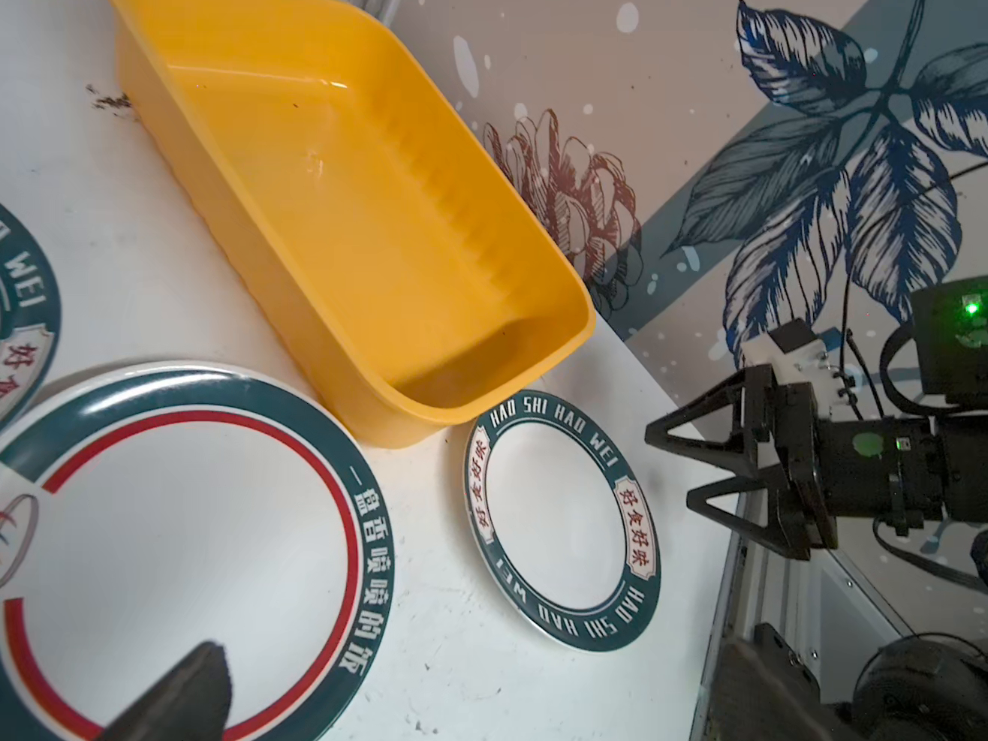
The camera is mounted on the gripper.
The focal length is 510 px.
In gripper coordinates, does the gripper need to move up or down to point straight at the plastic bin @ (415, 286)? Down.
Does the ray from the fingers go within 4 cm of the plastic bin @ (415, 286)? No.
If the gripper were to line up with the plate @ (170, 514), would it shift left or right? Left.
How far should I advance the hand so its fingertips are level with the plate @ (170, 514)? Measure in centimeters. 12.4 cm.
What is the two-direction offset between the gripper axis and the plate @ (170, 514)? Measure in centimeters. Left 13.8 cm, then down 7.3 cm.
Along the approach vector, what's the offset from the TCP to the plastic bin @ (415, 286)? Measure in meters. 0.340 m.
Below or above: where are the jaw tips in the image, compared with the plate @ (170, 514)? Below.
